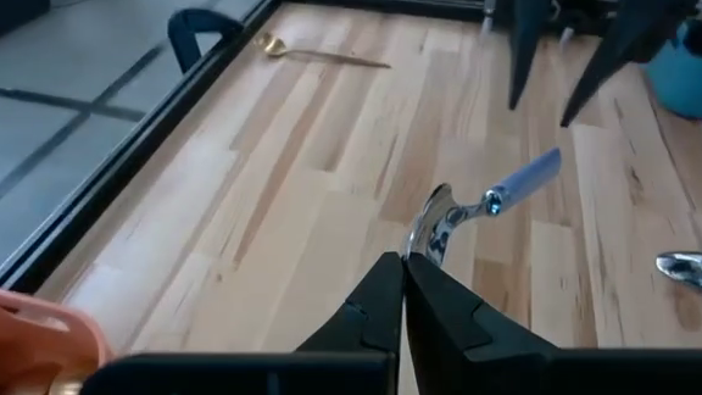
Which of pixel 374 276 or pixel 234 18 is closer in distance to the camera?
pixel 374 276

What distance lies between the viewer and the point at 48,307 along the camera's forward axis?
0.208 meters

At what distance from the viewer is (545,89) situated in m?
0.449

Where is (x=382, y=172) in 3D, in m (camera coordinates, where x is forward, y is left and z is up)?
(0.373, -0.030, 0.023)

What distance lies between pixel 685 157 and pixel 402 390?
0.357m

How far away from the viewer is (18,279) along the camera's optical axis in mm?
294

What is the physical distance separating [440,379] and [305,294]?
0.235 meters

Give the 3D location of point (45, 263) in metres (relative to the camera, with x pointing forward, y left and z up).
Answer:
(0.312, 0.236, -0.052)

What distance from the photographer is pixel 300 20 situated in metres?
0.573

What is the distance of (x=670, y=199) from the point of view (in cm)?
33.7

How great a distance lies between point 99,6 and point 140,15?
0.336 m

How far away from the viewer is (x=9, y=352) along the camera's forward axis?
252 millimetres

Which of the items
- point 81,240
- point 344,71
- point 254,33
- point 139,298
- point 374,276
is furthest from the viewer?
point 254,33

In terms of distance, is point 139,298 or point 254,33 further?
point 254,33

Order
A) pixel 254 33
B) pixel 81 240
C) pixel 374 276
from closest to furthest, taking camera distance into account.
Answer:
1. pixel 374 276
2. pixel 81 240
3. pixel 254 33

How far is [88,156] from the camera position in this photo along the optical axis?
5.546 ft

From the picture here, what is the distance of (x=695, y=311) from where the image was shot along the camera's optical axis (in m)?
0.271

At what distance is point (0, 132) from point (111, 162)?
1.983 meters

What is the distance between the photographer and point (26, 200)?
154.3 cm

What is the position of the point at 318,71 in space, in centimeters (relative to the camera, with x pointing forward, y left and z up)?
(48.8, 3.9, 15.5)

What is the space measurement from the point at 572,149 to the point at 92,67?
8.052ft

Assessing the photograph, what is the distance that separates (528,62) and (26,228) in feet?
5.898

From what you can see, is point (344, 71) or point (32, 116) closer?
point (344, 71)
